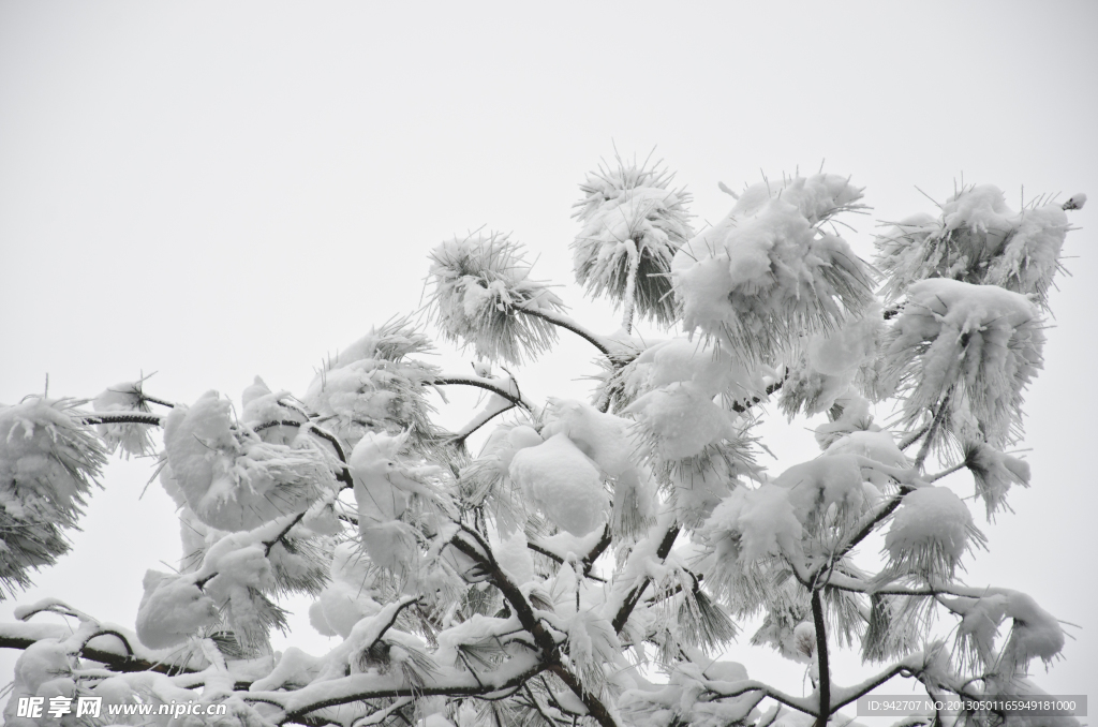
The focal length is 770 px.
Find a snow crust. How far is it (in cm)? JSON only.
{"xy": [562, 484], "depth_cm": 94.3}
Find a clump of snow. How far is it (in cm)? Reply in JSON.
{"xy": [773, 269], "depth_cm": 88.0}
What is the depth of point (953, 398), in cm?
99.3
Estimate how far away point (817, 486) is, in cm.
100.0
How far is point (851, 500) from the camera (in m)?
0.998
